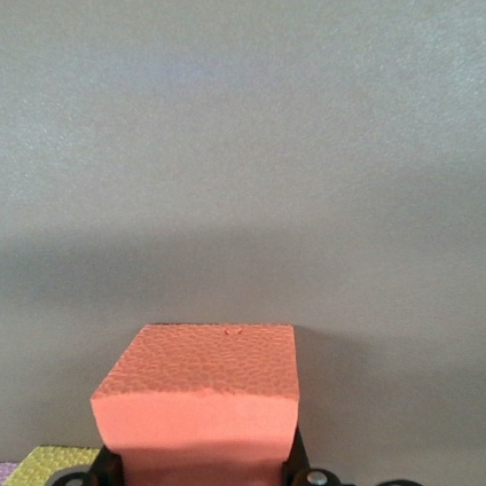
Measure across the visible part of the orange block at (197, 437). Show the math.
Real size ≈ 5.2 cm
Edges: (102, 437), (292, 437)
Size in pixels = 292 − 102 = 190 px
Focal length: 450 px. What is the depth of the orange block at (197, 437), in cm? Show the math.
Distance from the camera = focal length × real size / size in pixels = 450 × 5.2 / 190 = 12.3 cm
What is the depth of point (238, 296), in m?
0.175
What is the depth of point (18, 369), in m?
0.198
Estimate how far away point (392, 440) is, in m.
0.182
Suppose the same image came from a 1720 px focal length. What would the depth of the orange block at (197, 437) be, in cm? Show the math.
Distance from the camera = focal length × real size / size in pixels = 1720 × 5.2 / 190 = 47.1 cm
